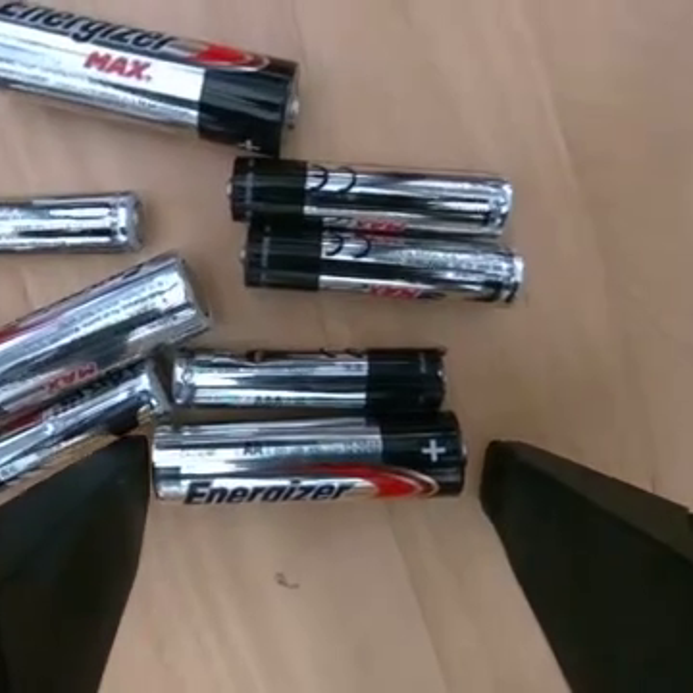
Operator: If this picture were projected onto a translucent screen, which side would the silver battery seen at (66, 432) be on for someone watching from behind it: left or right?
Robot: right
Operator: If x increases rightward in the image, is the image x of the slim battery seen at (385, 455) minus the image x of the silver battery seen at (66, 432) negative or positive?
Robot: positive
